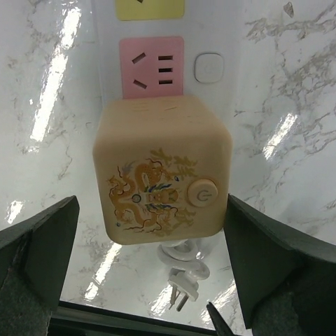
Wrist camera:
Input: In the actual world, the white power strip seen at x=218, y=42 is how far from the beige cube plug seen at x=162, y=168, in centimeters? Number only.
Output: 10.9
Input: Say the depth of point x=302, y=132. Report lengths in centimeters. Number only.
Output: 21.6
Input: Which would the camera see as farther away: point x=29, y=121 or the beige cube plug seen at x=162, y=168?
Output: point x=29, y=121
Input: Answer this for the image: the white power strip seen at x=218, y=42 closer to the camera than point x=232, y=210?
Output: no
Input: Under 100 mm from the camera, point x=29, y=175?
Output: no
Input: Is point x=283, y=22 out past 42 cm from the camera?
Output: no
